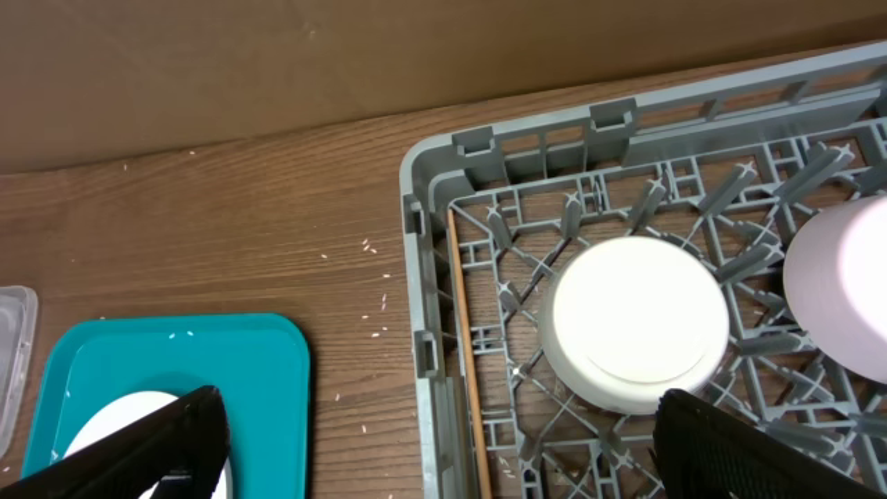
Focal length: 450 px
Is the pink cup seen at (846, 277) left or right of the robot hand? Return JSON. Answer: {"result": "right"}
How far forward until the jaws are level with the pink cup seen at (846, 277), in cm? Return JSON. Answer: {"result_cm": 15}
